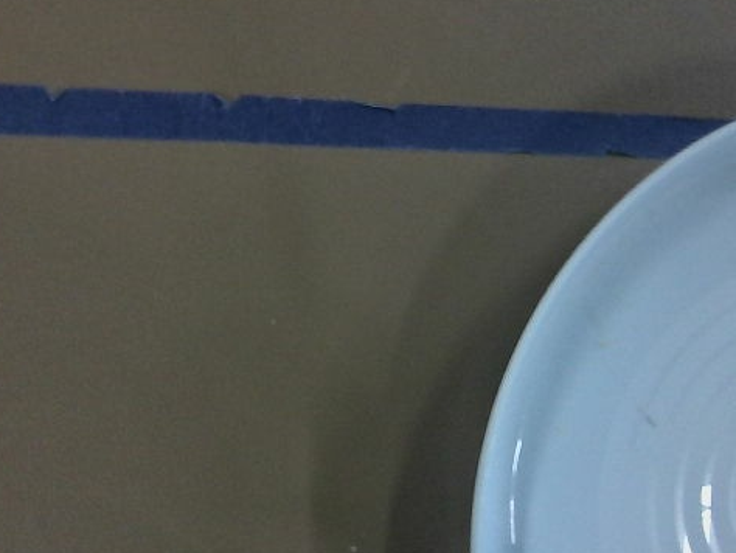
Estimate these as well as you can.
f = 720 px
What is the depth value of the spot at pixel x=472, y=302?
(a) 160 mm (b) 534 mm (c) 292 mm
a

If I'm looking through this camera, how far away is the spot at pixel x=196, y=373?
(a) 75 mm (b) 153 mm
b

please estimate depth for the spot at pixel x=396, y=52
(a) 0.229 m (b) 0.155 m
b

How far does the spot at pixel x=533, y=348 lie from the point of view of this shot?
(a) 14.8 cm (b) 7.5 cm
a

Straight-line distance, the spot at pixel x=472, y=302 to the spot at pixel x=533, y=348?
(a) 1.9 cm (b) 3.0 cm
a

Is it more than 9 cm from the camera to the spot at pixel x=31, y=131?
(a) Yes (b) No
a

